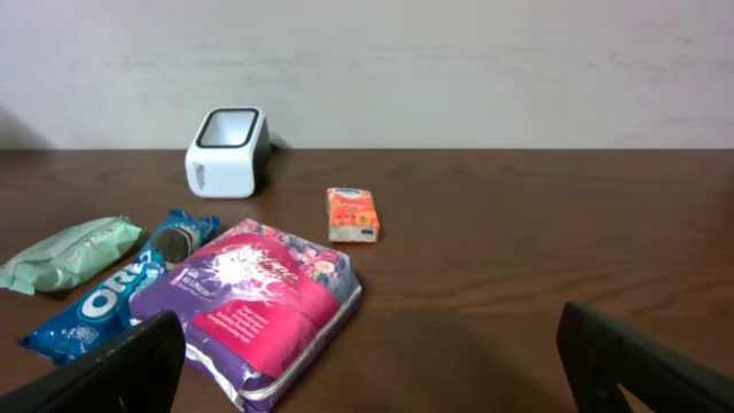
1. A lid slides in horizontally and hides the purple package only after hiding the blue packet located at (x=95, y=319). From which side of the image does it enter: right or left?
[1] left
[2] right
[1]
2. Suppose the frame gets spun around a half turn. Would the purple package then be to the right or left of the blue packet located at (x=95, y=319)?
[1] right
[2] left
[2]
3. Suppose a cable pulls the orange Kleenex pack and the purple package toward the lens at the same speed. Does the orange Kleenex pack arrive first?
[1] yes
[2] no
[2]
